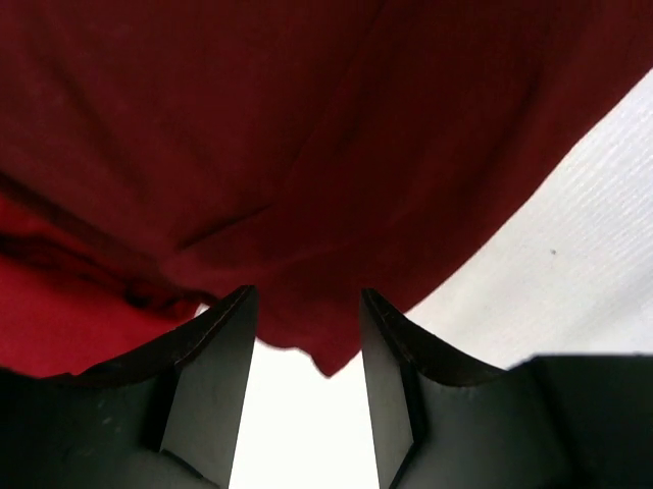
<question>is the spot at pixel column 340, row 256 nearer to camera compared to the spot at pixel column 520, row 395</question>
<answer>no</answer>
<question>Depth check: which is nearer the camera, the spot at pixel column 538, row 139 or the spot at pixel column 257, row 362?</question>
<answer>spot at pixel column 538, row 139</answer>
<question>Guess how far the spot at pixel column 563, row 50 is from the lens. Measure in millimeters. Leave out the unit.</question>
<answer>128</answer>
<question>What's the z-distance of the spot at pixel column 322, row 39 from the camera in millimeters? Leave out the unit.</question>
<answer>135</answer>
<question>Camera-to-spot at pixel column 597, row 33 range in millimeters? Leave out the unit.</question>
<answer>124</answer>
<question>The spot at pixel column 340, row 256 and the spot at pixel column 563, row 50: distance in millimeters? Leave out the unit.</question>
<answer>106</answer>
